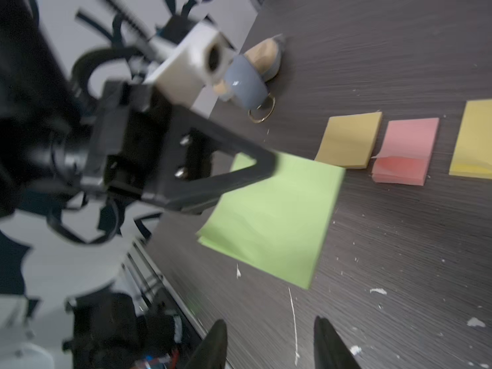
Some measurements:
The green paper page seen at column 267, row 224 - up or down from the gripper axis in the wrist image?
Up
What's the depth to the green paper page seen at column 267, row 224? [cm]
14.3 cm
I need to line up with the green paper page seen at column 267, row 224. How far sideways? [cm]
0.6 cm to the left
